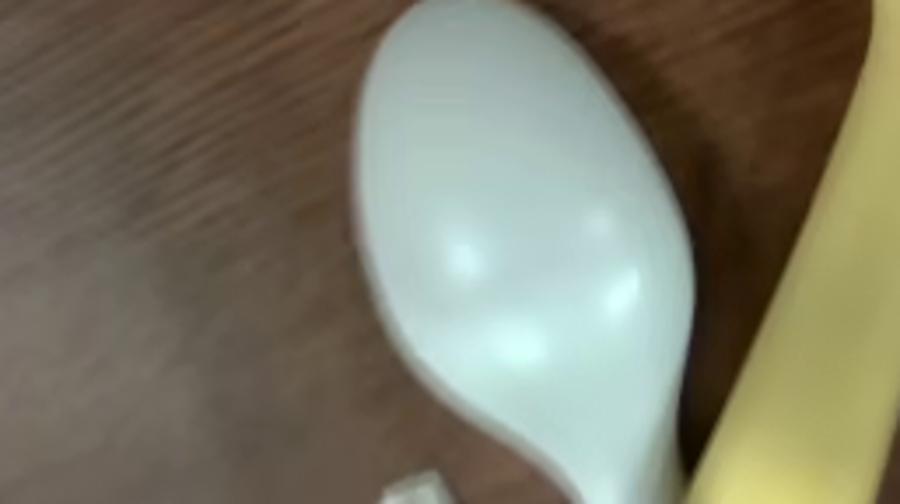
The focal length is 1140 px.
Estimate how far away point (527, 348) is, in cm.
12.1
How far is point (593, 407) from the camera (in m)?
0.121
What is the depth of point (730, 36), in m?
0.123
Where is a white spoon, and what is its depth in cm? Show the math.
Location: (527, 257)
Endpoints: (378, 51), (674, 445)
Size in the image = √((674 - 378)² + (445 - 51)²) = 493 px
True size ≈ 5.5 cm
Distance = focal length × true size / size in the image = 1140 × 5.5 / 493 = 12.7 cm
